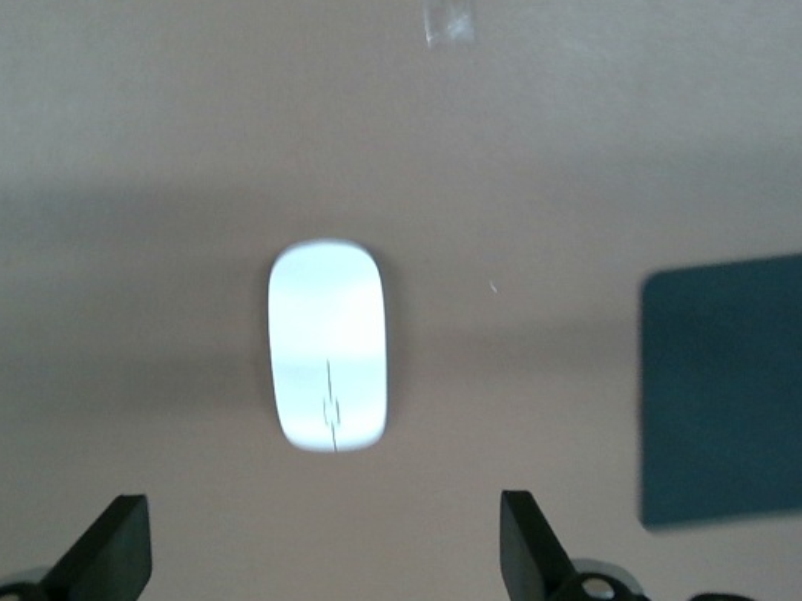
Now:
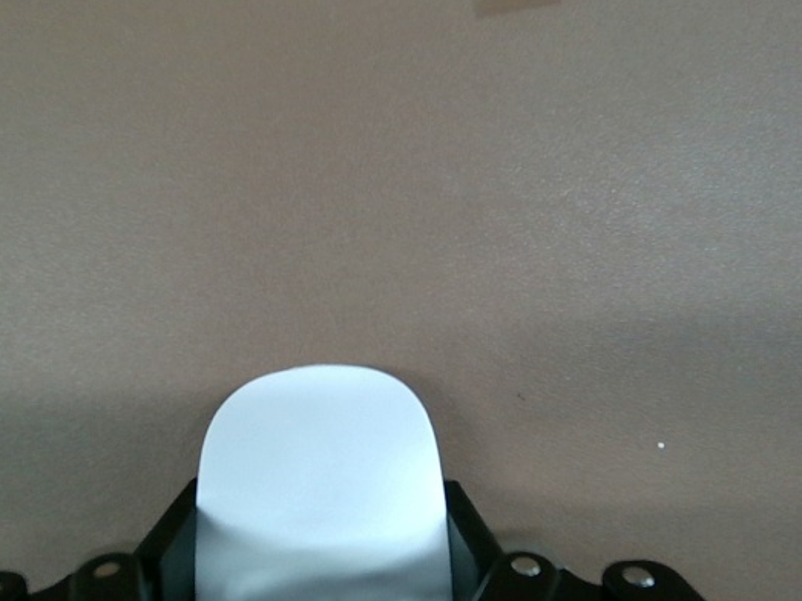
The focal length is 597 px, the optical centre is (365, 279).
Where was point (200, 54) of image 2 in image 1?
[264, 49]
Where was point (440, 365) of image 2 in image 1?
[385, 229]
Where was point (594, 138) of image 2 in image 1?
[477, 116]
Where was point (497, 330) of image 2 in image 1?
[415, 213]
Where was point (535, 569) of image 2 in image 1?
on the gripper
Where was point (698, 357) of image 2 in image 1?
[511, 233]
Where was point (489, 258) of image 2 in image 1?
[415, 177]
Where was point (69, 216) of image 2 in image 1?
[192, 139]
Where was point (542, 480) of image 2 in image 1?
[428, 286]
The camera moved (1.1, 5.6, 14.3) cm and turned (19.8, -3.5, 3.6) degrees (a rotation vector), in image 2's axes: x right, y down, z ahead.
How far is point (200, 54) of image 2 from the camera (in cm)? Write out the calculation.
Same point in image 1: (264, 49)
Lens distortion: small
With the camera's turn undone = (264, 49) rotated by (-19.8, 3.5, -3.6) degrees = (300, 272)
Disparity in y = 272 − 54 = 218 px
Pixels from centre = 272 − 279 = -7 px
Depth = (focal length × move down − pixels from centre × move ahead) / disparity = (597 × 5.6 − (-7) × 14.3) / 218 = (3343.2 − (-100.1)) / 218 = 3443.3 / 218 = 15.8 cm
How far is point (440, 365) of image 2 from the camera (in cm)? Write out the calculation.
Same point in image 1: (385, 229)
Lens distortion: small
With the camera's turn undone = (385, 229) rotated by (-19.8, 3.5, -3.6) degrees = (427, 437)
Disparity in y = 437 − 365 = 72 px
Pixels from centre = 437 − 279 = 158 px
Depth = (focal length × move down − pixels from centre × move ahead) / disparity = (597 × 5.6 − 158 × 14.3) / 72 = (3343.2 − 2259.4) / 72 = 1083.8 / 72 = 15.1 cm
